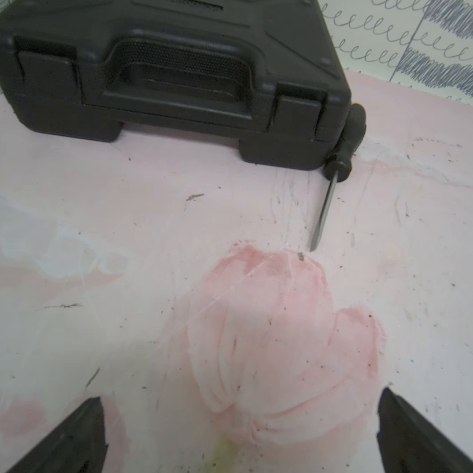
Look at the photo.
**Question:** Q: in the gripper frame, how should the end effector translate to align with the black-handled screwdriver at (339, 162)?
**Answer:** 7.5cm right, 3.7cm up

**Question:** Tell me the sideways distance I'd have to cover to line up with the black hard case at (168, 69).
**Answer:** 5.1cm left

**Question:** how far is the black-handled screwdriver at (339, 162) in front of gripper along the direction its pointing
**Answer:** 17.1cm

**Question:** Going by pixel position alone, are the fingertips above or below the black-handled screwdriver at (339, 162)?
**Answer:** below

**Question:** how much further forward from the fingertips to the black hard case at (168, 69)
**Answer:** 17.3cm

